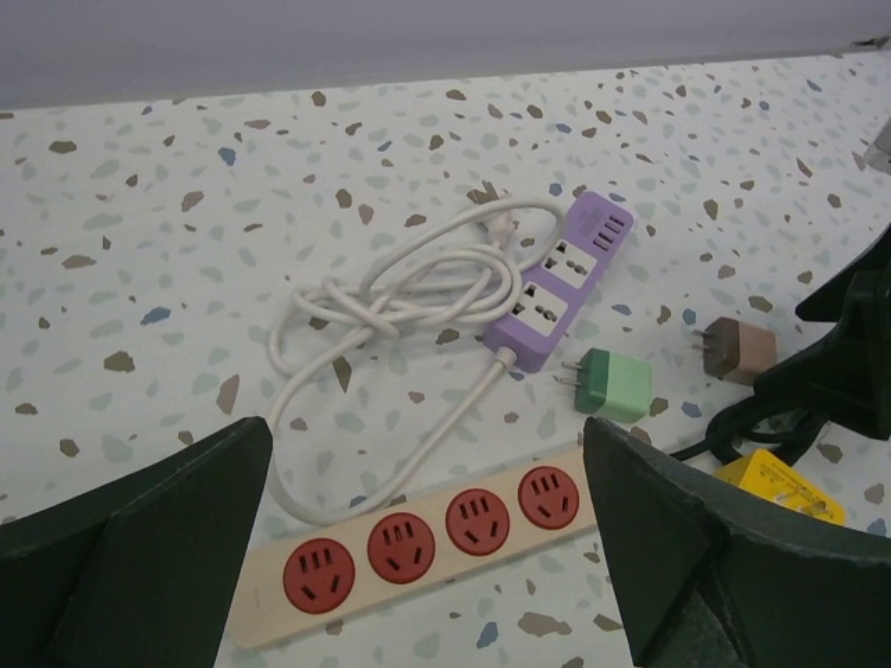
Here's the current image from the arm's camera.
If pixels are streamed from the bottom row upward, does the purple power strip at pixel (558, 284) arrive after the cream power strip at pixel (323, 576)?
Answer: yes
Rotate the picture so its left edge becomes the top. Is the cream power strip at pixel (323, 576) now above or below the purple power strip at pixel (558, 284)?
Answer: above
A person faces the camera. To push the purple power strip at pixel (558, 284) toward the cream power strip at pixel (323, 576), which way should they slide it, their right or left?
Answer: right
